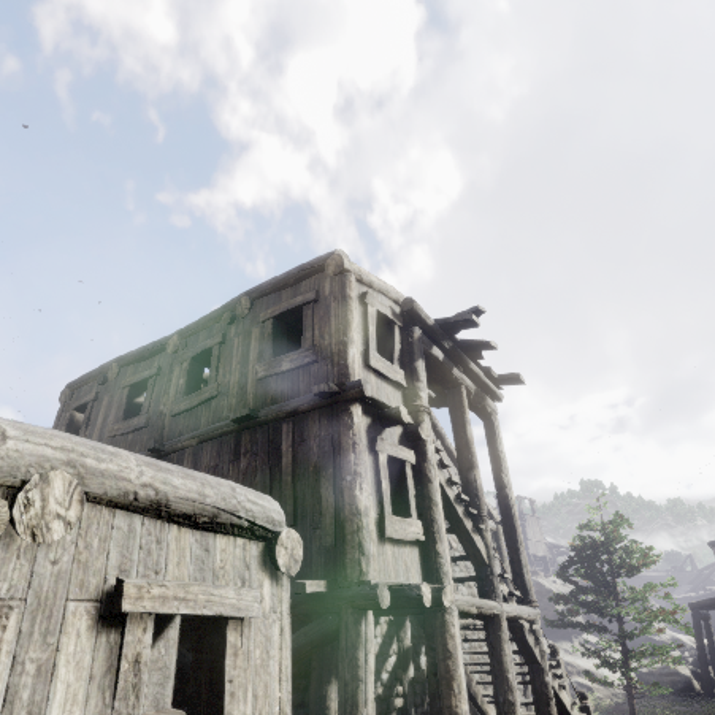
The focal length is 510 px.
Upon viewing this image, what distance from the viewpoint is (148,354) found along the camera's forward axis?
1173 centimetres

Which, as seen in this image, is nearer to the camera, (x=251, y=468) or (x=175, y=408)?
(x=251, y=468)

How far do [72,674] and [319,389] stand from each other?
4862 millimetres

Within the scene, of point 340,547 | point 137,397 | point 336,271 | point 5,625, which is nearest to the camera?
point 5,625

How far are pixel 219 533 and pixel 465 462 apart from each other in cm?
757

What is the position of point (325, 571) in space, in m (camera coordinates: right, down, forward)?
(-0.42, 2.87, 6.57)

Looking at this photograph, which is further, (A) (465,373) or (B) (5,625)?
(A) (465,373)

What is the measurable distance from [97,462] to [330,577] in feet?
13.1

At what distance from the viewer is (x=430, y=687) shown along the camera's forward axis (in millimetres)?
7192

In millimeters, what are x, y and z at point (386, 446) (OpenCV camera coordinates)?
(452, 1449, 8032)

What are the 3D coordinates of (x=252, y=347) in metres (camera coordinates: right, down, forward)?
(-1.96, -0.14, 9.49)

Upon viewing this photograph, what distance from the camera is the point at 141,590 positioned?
11.0 feet

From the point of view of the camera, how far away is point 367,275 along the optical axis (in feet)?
31.3

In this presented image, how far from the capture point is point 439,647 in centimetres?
735

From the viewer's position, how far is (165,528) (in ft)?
12.5

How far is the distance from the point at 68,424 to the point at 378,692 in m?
9.45

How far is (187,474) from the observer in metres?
4.15

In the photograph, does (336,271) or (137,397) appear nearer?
(336,271)

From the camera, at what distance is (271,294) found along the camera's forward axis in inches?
389

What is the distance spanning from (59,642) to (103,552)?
57 centimetres

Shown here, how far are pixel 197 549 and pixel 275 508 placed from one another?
992 millimetres

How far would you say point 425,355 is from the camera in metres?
10.6

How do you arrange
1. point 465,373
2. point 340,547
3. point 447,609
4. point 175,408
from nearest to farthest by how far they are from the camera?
point 340,547 → point 447,609 → point 175,408 → point 465,373
